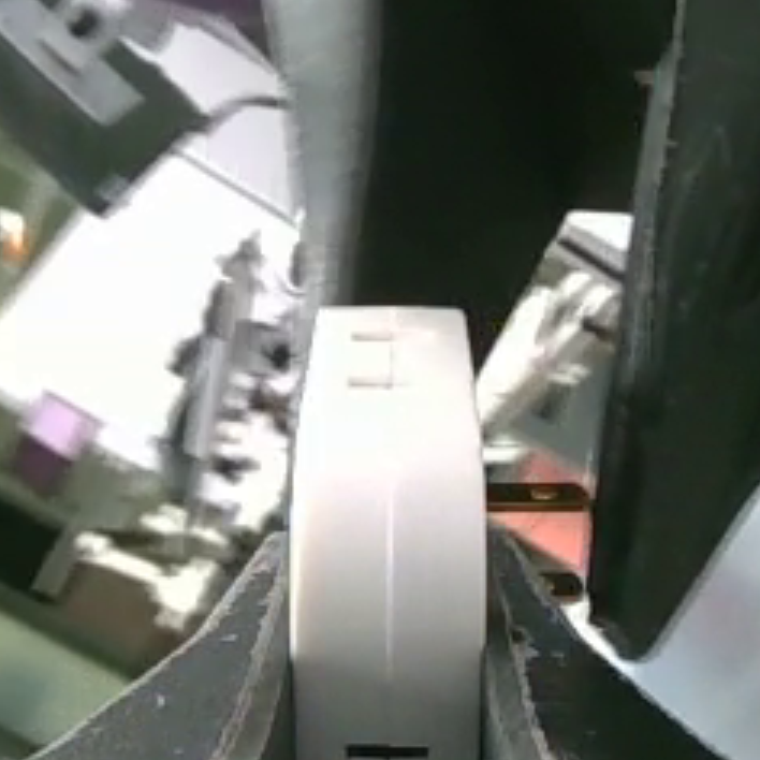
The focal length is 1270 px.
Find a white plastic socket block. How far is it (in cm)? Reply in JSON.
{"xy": [388, 458], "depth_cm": 11.0}
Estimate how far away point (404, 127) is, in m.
0.166
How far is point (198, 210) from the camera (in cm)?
374.9
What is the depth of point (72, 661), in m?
4.862
